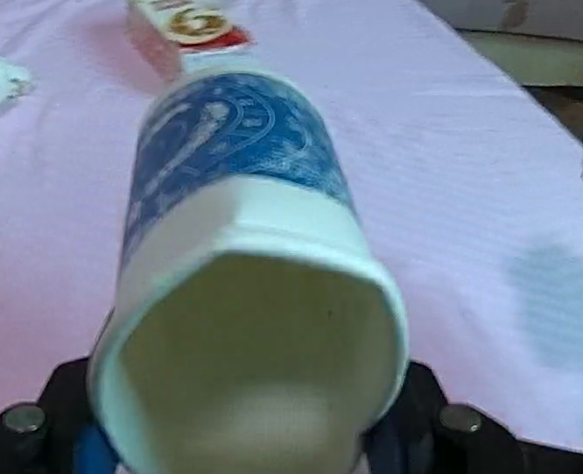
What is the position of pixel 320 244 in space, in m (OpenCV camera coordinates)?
(0.004, 0.001, 0.077)

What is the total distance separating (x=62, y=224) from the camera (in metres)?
0.23

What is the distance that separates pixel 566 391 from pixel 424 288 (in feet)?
0.28

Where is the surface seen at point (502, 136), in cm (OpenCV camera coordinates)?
(15.1, -6.8, 35.4)

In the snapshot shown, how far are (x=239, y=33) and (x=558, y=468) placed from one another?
12.17 inches

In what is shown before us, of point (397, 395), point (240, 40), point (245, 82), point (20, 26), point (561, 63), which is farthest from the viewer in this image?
point (561, 63)

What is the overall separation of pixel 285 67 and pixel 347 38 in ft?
0.29

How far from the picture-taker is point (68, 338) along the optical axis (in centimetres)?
19.5

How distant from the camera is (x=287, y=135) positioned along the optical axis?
100mm

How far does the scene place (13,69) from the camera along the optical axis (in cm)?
28.7

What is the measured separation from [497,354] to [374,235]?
0.09 meters

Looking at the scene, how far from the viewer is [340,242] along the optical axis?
0.264 ft

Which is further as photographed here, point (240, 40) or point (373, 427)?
point (240, 40)

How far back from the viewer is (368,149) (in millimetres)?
315

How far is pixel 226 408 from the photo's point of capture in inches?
4.12

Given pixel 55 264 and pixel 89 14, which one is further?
pixel 89 14

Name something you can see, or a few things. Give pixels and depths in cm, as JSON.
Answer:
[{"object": "carton", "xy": [186, 27], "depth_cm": 32.7}]

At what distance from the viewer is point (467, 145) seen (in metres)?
0.34
